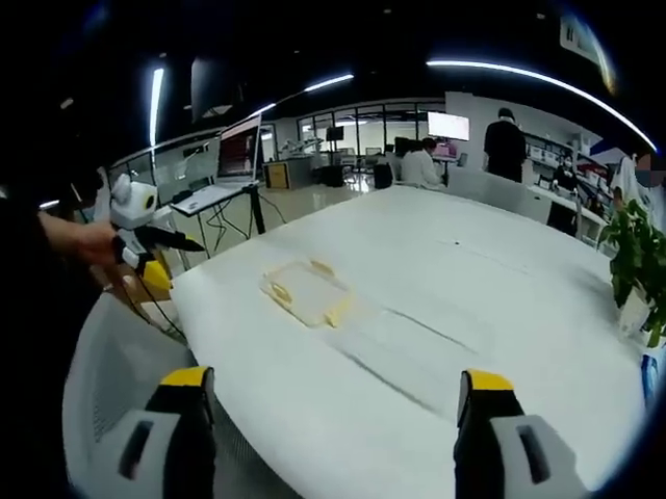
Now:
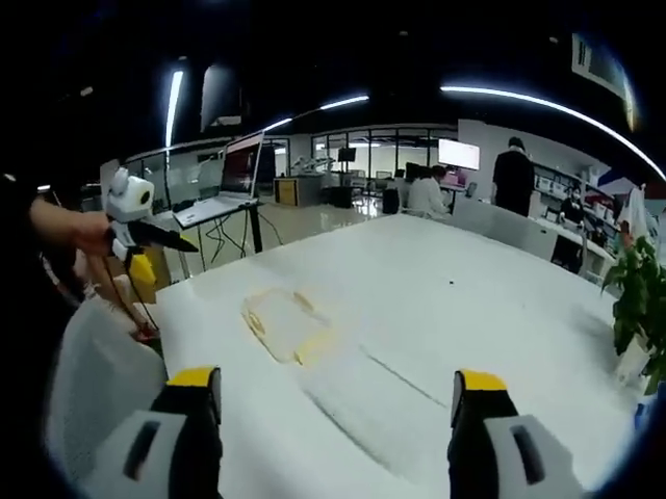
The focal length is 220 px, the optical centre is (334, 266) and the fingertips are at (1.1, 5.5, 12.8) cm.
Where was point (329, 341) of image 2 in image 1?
[354, 304]
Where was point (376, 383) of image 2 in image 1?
[406, 335]
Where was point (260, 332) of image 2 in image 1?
[286, 301]
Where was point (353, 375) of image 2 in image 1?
[383, 331]
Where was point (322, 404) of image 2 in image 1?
[359, 360]
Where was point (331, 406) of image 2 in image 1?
[367, 361]
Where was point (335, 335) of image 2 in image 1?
[358, 298]
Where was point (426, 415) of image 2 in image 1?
[456, 360]
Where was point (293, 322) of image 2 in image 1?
[318, 290]
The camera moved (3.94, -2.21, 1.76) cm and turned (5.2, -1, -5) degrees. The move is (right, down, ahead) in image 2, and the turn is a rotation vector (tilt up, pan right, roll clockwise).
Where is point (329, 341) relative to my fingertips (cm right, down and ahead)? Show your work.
In image 1: (354, 304)
Lens distortion: small
With the camera's turn undone = (354, 304) rotated by (-5.2, 1, 5) degrees = (354, 327)
Shift in x = 354 - 329 = 25 px
Pixels from centre = 354 - 334 = 20 px
Depth = (focal length * move right - pixels from centre * move ahead) / shift = (220 * 3.94 - 20 * 1.76) / 25 = (866.8 - 35.2) / 25 = 831.6 / 25 = 33.3 cm
Right of the camera: about -0.7 cm
Down from the camera: about 11.8 cm
From the fingertips = (right, down, depth) - fingertips = (-0.7, 11.8, 33.3) - (1.1, 5.5, 12.8) = (-1.8, 6.3, 20.5) cm
Is that point where the fingertips would close? no
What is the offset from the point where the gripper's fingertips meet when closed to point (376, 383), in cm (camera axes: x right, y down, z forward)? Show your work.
In image 1: (406, 335)
Lens distortion: noticeable, but triangulation still works here
With the camera's turn undone = (406, 335) rotated by (-5.2, 1, 5) degrees = (405, 365)
Shift in x = 405 - 376 = 29 px
Pixels from centre = 405 - 334 = 71 px
Depth = (focal length * move right - pixels from centre * move ahead) / shift = (220 * 3.94 - 71 * 1.76) / 29 = (866.8 - 124.96) / 29 = 741.84 / 29 = 25.6 cm
Right of the camera: about 5.5 cm
Down from the camera: about 15.3 cm
From the fingertips = (right, down, depth) - fingertips = (5.5, 15.3, 25.6) - (1.1, 5.5, 12.8) = (4.4, 9.8, 12.8) cm
Is that point where the fingertips would close? no
